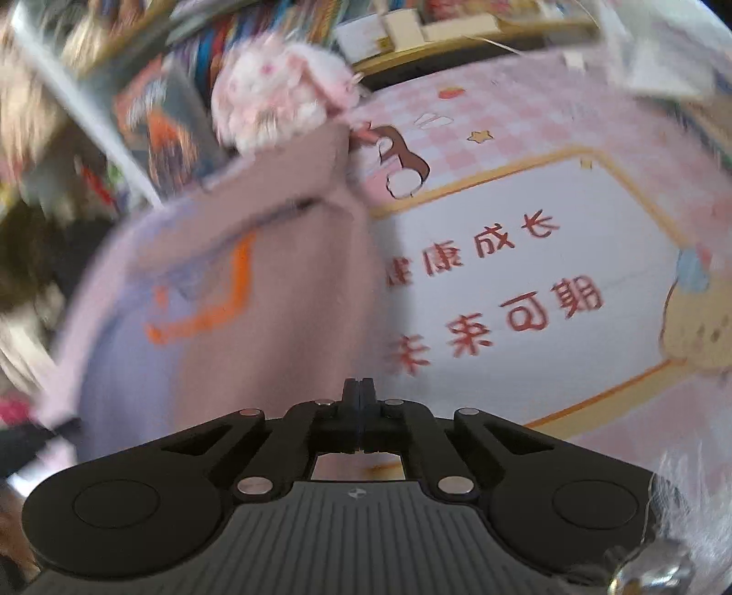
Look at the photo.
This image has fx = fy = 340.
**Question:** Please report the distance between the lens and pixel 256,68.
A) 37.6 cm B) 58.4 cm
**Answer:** A

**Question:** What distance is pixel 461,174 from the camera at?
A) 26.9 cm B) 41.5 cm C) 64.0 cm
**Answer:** A

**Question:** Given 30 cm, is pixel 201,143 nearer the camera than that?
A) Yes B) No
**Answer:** B

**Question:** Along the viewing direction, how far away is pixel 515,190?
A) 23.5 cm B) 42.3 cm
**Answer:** A

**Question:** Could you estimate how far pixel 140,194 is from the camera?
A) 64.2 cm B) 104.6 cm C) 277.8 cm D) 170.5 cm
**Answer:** A

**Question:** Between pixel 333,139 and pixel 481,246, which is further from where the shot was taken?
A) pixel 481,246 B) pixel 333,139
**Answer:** B

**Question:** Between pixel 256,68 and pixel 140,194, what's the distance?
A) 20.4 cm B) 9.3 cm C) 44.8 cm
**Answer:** C

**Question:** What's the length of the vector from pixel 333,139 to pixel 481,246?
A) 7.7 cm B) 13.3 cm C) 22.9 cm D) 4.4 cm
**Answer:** C

